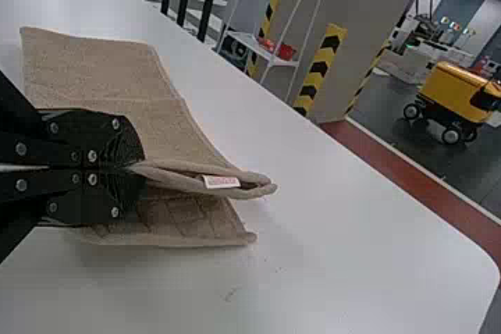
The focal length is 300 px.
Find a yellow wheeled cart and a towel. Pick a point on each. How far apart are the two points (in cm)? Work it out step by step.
Yellow wheeled cart: pixel (458, 95), depth ~ 327.6 cm
Towel: pixel (114, 66), depth ~ 44.0 cm
Difference in the image plane ~ 258.8 cm
Depth difference = 327.6 - 44.0 = 283.6 cm
Distance = sqrt(difference in the image plane**2 + depth difference**2) = sqrt(258.8**2 + 283.6**2) = 383.9 cm
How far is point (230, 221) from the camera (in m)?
0.270
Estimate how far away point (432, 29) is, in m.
8.613
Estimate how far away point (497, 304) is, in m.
1.582
